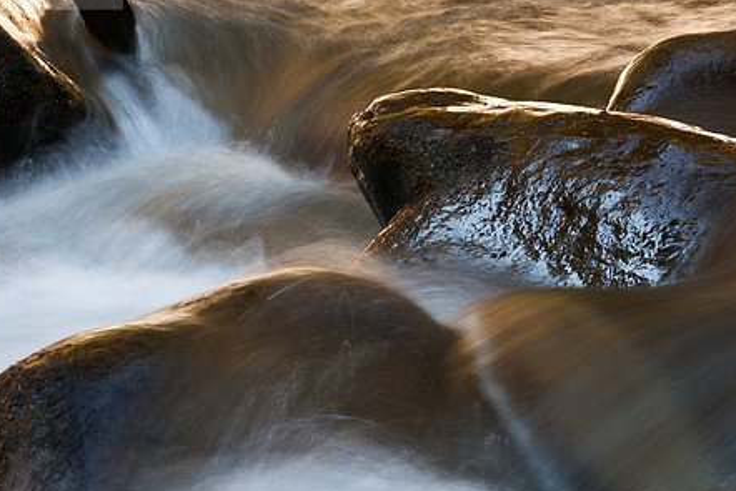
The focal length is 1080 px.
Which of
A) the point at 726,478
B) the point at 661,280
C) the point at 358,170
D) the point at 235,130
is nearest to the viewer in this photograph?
the point at 726,478

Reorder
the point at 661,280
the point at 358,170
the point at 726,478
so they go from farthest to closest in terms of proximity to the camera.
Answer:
the point at 358,170 → the point at 661,280 → the point at 726,478

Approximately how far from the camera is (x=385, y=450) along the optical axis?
2.59 m

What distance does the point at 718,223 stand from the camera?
10.3 ft

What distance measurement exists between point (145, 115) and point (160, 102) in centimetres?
17

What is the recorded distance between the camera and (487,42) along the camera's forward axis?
242 inches

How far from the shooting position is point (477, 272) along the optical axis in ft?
10.8

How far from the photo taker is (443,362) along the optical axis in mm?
2916

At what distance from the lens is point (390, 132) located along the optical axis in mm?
3790

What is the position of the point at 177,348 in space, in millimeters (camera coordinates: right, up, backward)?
(-491, -266, -2802)

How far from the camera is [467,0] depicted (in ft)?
23.0

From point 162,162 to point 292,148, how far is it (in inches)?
25.8

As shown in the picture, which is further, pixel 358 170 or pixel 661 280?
pixel 358 170

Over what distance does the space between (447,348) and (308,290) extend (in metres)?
0.43

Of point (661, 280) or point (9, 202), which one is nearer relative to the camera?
point (661, 280)

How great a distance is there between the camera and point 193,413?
2688 millimetres

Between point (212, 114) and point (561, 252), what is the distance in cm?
314

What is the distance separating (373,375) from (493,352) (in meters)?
0.34

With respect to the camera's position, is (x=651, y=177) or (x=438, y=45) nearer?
(x=651, y=177)

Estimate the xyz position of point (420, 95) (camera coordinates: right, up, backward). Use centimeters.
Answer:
(19, 56, -401)

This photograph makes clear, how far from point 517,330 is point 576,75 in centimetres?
275

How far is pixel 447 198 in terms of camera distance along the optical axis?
3.51 meters

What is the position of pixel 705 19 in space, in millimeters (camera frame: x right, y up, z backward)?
(1980, 1329, -6327)
